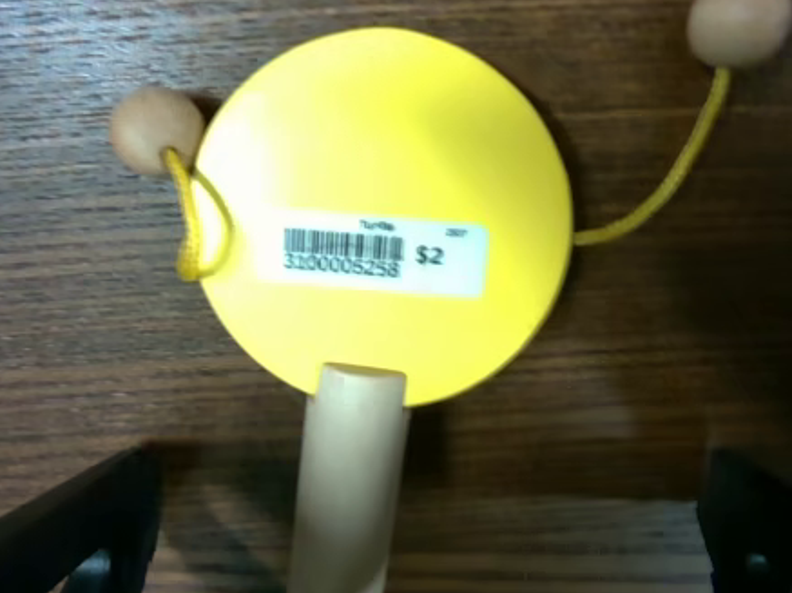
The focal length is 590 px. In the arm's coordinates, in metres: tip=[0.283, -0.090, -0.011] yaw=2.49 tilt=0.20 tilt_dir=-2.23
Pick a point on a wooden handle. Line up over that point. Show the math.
Wooden handle: pixel (356, 414)
Where the gripper would land: (427, 468)
Gap right in the picture ≈ -0.010 m
Gap up in the picture ≈ 0.018 m
Picture right, in the arm's axes = (cos(yaw), sin(yaw)) = (cos(2.49), sin(2.49)) = (-0.795, 0.606)
Picture up, in the arm's axes = (-sin(yaw), cos(yaw)) = (-0.606, -0.795)
Move = gap right × picture right + gap up × picture up = -0.010 × (-0.795, 0.606) + 0.018 × (-0.606, -0.795) = (-0.003, -0.020) m
New position = tip + move = (0.283, -0.090) + (-0.003, -0.020) = (0.280, -0.110) m
Distance to move = √((-0.003)² + (-0.020)²) = 0.02022 m
Lined up to begin with (within 0.02 m)? 0.02022 ≥ 0.02, so no
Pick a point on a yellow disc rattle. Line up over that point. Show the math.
Yellow disc rattle: pixel (372, 178)
Where the gripper would land: (427, 468)
Gap right in the picture ≈ -0.007 m
Gap up in the picture ≈ 0.049 m
Picture right, in the arm's axes = (cos(yaw), sin(yaw)) = (cos(2.49), sin(2.49)) = (-0.795, 0.606)
Picture up, in the arm's axes = (-sin(yaw), cos(yaw)) = (-0.606, -0.795)
Move = gap right × picture right + gap up × picture up = -0.007 × (-0.795, 0.606) + 0.049 × (-0.606, -0.795) = (-0.024, -0.043) m
New position = tip + move = (0.283, -0.090) + (-0.024, -0.043) = (0.259, -0.133) m
Distance to move = √((-0.024)² + (-0.043)²) = 0.049 m
Lined up to begin with (within 0.02 m)? 0.049 ≥ 0.02, so no
